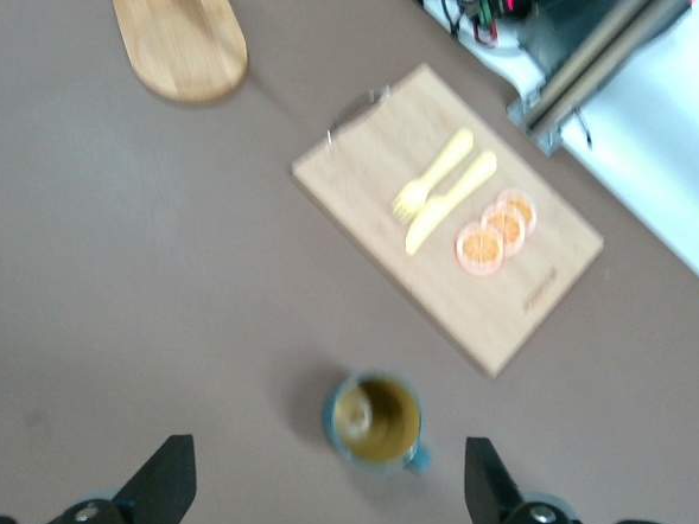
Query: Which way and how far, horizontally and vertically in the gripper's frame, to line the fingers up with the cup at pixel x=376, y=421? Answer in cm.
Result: right: 2.8 and down: 9.6
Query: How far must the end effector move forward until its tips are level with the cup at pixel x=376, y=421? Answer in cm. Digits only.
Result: 28.9
